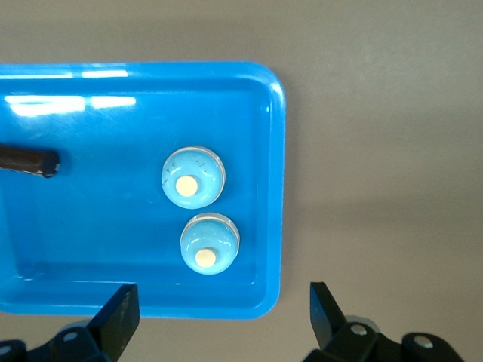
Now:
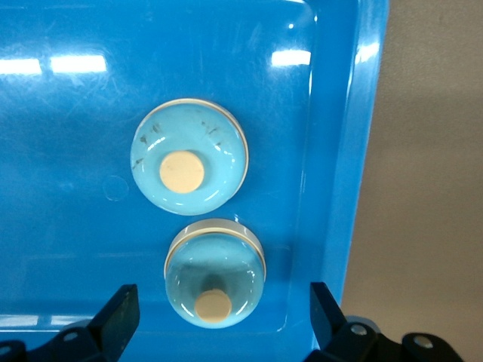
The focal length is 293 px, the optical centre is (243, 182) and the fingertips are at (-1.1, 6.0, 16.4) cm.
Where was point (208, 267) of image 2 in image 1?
[204, 237]
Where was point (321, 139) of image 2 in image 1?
[263, 168]
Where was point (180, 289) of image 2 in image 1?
[188, 250]
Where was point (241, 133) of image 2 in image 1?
[219, 164]
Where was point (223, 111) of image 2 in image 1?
[208, 153]
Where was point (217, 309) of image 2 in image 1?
[208, 259]
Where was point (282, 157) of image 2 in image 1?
[245, 176]
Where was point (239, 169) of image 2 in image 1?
[218, 183]
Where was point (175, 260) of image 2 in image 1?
[186, 235]
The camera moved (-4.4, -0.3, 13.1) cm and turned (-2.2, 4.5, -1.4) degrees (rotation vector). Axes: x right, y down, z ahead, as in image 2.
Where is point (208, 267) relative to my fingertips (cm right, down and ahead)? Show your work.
Same point in image 1: (204, 237)
Lens distortion: small
Corrected for the turn = (204, 237) rotated by (2.2, -4.5, 1.4) degrees = (179, 225)
Shift in y = 225 - 267 = -42 px
Pixels from centre = 225 - 182 = 43 px
Depth = (focal length × move down - pixels from centre × move ahead) / shift = (293 × (-0.3) - 43 × 13.1) / (-42) = (-87.9 - 563.3) / (-42) = -651.2 / (-42) = 15.5 cm
Right of the camera = (x - centre x) × depth / focal length = (208 - 243) × 15.5 / 293 = -1.9 cm
Down from the camera = (y - centre y) × depth / focal length = (267 - 182) × 15.5 / 293 = 4.5 cm
From the fingertips = (right, down, depth) - fingertips = (-1.9, 4.5, 15.5) - (-1.1, 6.0, 16.4) = (-0.8, -1.5, -0.9) cm
If I closed now, would that point be between the fingertips? maybe
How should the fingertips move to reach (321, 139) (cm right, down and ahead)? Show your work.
Same point in image 1: (263, 168)
Lens distortion: small
Corrected for the turn = (263, 168) rotated by (2.2, -4.5, 1.4) degrees = (240, 157)
Shift in x = 240 - 321 = -81 px
Pixels from centre = 240 - 243 = -3 px
Depth = (focal length × move right - pixels from centre × move ahead) / shift = (293 × (-4.4) - (-3) × 13.1) / (-81) = (-1289.2 - (-39.3)) / (-81) = -1249.9 / (-81) = 15.4 cm
Right of the camera = (x - centre x) × depth / focal length = (321 - 243) × 15.4 / 293 = 4.1 cm
Down from the camera = (y - centre y) × depth / focal length = (139 - 182) × 15.4 / 293 = -2.3 cm
From the fingertips = (right, down, depth) - fingertips = (4.1, -2.3, 15.4) - (-1.1, 6.0, 16.4) = (5.2, -8.3, -1.0) cm
If I closed now, would that point be between the fingertips? no
